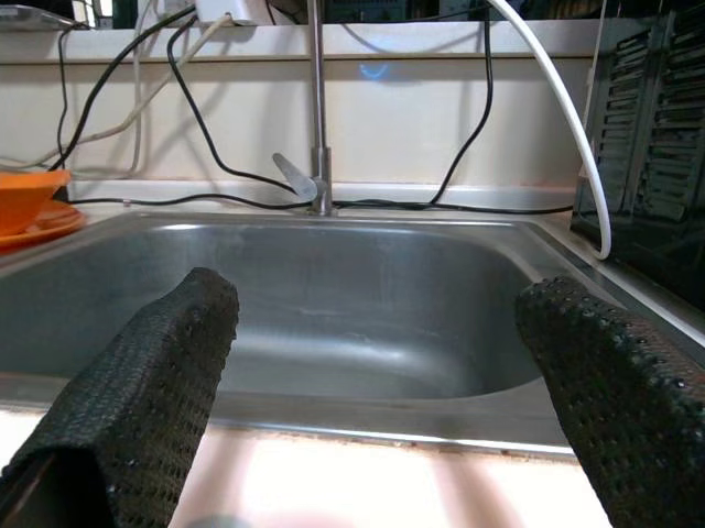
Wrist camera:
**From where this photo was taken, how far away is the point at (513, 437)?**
Maybe 16.7 cm.

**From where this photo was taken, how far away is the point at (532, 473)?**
Maybe 15.1 cm.

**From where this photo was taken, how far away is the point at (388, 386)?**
Maybe 53.8 cm.

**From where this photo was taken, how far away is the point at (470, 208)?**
Maybe 60.5 cm.

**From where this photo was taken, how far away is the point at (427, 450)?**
Maybe 16.0 cm.

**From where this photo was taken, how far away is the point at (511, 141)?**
Maybe 58.6 cm.

